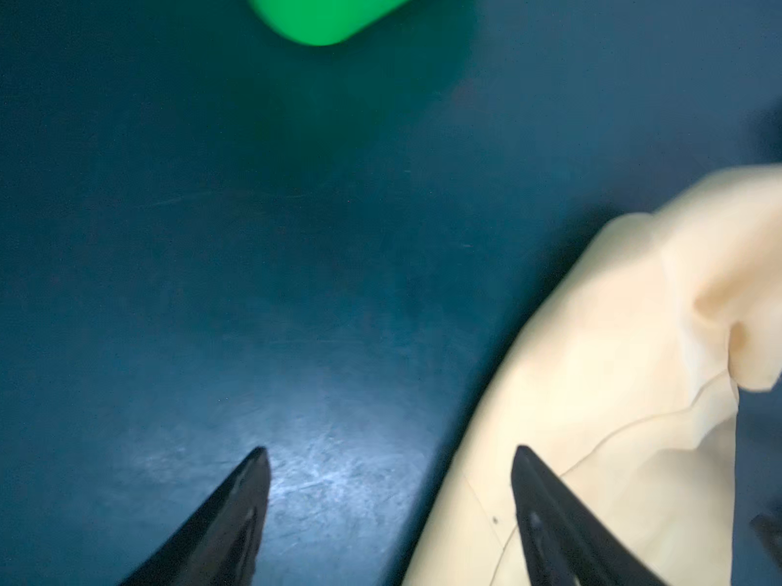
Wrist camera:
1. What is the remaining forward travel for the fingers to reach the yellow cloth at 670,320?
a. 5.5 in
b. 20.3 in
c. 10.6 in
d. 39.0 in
a
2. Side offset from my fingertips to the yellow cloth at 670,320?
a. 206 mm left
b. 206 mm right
b
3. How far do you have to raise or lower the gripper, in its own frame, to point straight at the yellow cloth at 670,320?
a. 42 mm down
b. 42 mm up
a
